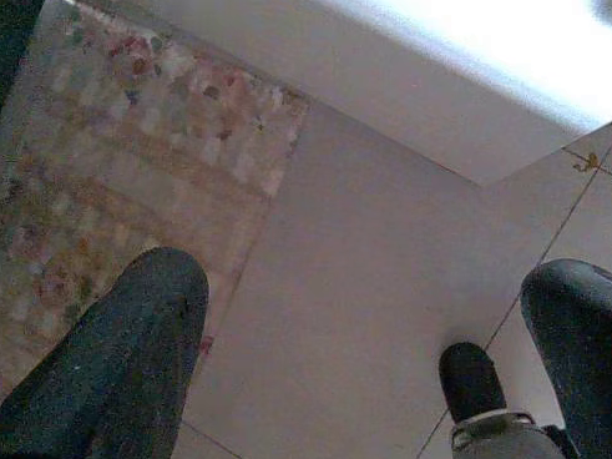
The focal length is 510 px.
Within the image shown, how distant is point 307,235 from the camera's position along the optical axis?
2.187ft

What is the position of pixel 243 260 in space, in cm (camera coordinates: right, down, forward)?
(-8.3, 4.1, 68.6)

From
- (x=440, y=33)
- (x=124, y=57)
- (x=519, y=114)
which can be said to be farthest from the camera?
(x=124, y=57)

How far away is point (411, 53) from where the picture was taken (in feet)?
0.898

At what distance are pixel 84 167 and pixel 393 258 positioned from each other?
0.457 m

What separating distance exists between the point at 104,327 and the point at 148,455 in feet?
0.065

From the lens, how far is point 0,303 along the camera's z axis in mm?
773

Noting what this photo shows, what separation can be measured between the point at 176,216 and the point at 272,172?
0.492ft

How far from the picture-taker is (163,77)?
70.8 cm

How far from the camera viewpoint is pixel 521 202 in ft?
1.980

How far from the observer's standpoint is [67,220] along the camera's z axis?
746 millimetres

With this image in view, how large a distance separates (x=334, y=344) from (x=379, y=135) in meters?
0.279

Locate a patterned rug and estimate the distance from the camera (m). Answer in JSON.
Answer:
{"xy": [94, 192], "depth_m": 0.736}

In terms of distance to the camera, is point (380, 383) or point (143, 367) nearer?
point (143, 367)

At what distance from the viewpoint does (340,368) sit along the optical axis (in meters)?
0.659

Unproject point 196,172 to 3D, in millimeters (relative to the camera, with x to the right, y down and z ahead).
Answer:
(-148, -77, 699)

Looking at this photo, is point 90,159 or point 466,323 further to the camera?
point 90,159

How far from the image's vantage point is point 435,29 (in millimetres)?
226
